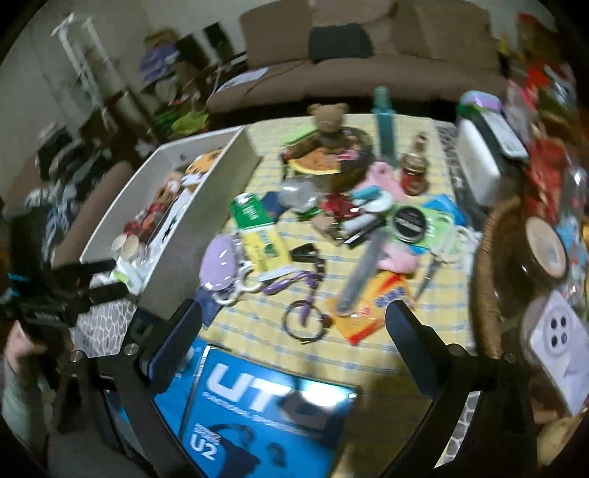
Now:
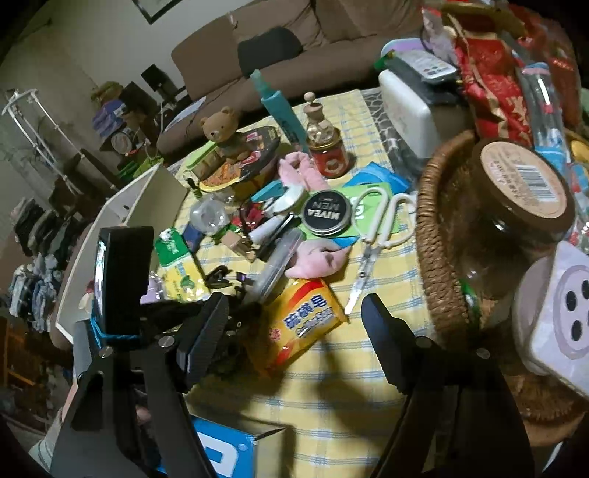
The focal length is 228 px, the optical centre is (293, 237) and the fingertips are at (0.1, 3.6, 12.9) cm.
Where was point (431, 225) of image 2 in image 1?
[487, 258]
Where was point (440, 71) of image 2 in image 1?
[516, 150]
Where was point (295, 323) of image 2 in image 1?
[382, 304]
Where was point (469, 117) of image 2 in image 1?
[520, 187]
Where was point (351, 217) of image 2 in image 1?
[424, 232]
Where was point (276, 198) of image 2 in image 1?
[370, 200]
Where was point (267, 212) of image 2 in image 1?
[361, 209]
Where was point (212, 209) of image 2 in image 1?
[307, 190]
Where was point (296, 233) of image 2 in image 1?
[385, 234]
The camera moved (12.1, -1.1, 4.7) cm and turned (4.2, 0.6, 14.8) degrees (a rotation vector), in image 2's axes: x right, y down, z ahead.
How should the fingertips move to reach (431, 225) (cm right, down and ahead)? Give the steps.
Same point in image 1: (487, 258)
Lens distortion: too large to triangulate
Estimated depth: about 14.3 cm
Right of the camera: about 10.0 cm
Down from the camera: about -0.9 cm
Offset = (right, down, depth) - fingertips = (10.0, -0.9, 14.3) - (0.1, 3.6, 12.9) = (9.9, -4.5, 1.4) cm
Would closing now pinch that exact spot? no
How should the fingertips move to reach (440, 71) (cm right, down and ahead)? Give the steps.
Same point in image 1: (516, 150)
Lens distortion: too large to triangulate
Estimated depth: about 15.6 cm
Right of the camera: about 15.9 cm
Down from the camera: about -17.9 cm
Offset = (right, down, depth) - fingertips = (15.9, -17.9, 15.6) - (0.1, 3.6, 12.9) = (15.8, -21.5, 2.7) cm
Would closing now pinch that exact spot? no
